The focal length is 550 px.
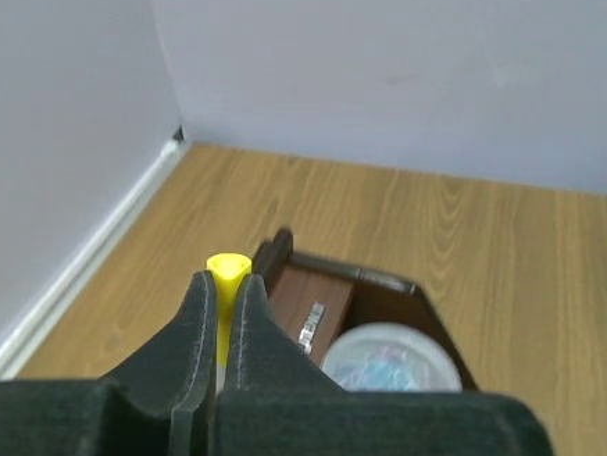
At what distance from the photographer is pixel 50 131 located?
45.7 centimetres

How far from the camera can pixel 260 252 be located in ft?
0.976

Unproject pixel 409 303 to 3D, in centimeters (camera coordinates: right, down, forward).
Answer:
(5.4, 3.9, 28.6)

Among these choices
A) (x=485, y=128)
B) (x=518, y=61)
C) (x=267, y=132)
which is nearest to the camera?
(x=518, y=61)

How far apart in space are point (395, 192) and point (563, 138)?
17.4cm

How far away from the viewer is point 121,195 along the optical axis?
571mm

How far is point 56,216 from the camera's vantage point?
0.479 metres

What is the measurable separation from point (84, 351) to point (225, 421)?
17.28 inches

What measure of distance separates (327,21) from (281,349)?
49.7 centimetres

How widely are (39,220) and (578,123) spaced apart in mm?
509

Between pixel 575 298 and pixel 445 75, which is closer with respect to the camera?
pixel 575 298

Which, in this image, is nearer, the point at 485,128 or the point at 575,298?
the point at 575,298

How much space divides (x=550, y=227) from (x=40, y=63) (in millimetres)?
459

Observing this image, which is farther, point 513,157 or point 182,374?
point 513,157

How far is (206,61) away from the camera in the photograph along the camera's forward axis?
1.975 ft

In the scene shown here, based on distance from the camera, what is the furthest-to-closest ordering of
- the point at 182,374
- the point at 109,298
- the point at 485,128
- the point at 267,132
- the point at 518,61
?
the point at 267,132 → the point at 485,128 → the point at 518,61 → the point at 109,298 → the point at 182,374

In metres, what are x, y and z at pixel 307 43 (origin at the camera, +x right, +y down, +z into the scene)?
(0.004, -0.189, 0.557)

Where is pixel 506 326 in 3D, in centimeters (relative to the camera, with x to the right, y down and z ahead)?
(15.0, 7.3, 42.0)

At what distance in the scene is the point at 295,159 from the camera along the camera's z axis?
595mm

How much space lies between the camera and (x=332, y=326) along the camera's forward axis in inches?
10.76

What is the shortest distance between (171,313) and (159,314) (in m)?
0.011

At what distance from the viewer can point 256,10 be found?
546mm

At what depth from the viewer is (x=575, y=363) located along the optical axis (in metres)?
0.395
